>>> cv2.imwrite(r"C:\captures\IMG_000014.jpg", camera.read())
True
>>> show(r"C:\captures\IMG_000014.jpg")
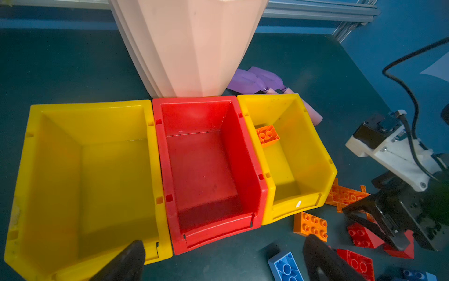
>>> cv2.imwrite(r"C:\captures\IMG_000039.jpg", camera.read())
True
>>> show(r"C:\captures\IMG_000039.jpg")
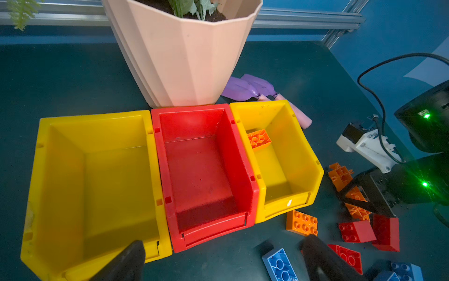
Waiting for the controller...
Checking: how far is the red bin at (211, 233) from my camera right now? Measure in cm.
21.6 cm

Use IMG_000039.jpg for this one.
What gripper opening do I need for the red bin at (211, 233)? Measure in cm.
11.8 cm

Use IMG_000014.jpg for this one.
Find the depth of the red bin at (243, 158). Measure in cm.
22.5 cm

